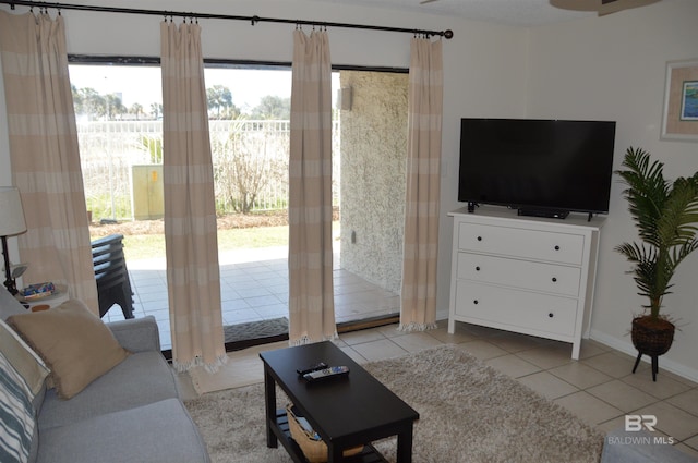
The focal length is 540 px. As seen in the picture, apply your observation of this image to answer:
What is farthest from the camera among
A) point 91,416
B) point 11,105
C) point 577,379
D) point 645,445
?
point 577,379

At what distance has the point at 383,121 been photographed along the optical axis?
4.89m

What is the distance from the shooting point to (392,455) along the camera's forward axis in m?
2.64

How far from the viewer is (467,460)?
8.59ft

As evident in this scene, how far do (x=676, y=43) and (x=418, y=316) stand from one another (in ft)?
8.53

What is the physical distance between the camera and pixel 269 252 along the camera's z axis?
444 cm

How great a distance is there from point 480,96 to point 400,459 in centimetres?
314

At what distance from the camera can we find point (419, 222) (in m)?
4.16

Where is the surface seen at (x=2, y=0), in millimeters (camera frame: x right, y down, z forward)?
(-1812, -1210, 2807)

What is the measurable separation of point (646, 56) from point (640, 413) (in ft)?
7.67

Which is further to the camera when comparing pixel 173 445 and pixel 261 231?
pixel 261 231

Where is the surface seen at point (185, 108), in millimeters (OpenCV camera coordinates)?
(-993, -750, 3266)

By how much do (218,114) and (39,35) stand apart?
3.80 feet

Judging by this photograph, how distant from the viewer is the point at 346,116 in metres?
4.96

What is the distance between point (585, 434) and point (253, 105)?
293cm

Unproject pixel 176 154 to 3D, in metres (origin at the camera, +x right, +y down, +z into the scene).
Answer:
(-1.06, -0.47, 3.29)

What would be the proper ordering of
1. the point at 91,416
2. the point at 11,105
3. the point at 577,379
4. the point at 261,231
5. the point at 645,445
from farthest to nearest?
the point at 261,231 > the point at 577,379 > the point at 11,105 > the point at 91,416 > the point at 645,445

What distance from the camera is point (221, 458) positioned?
2.60 metres

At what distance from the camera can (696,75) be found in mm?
3375

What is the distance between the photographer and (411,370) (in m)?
3.54

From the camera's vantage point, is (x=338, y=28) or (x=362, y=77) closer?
(x=338, y=28)

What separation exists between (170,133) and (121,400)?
163cm
